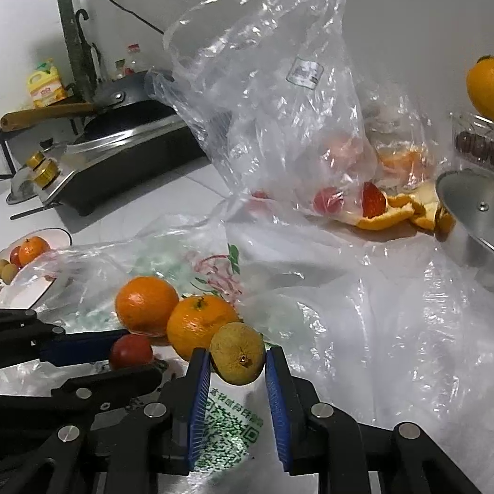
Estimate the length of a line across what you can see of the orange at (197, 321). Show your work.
Physical size ≈ 4.1 cm
Endpoints: (172, 345), (222, 299)
Size in the image = √((222 − 172)² + (345 − 299)²) = 68 px
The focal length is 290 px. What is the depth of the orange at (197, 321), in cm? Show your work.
Depth = focal length × physical size / size in the image = 290 × 4.1 / 68 = 17.5 cm
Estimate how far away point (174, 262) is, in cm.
23.2
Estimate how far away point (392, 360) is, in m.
0.157
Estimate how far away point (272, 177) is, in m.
0.263
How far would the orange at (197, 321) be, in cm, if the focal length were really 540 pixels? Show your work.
Depth = focal length × physical size / size in the image = 540 × 4.1 / 68 = 32.6 cm
